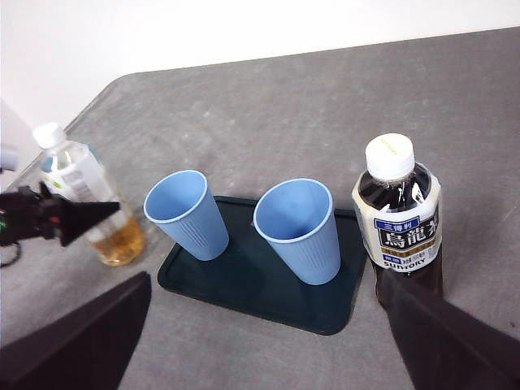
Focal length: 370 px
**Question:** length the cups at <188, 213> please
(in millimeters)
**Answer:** 120 millimeters.

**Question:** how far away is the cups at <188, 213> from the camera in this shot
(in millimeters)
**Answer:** 414 millimeters.

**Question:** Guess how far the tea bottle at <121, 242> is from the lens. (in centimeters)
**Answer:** 51.1 centimeters.

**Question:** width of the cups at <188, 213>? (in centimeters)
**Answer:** 7.3 centimeters.

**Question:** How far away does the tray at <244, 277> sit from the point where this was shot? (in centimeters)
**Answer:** 45.7 centimeters.

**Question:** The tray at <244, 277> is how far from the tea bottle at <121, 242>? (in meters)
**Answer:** 0.186 meters.

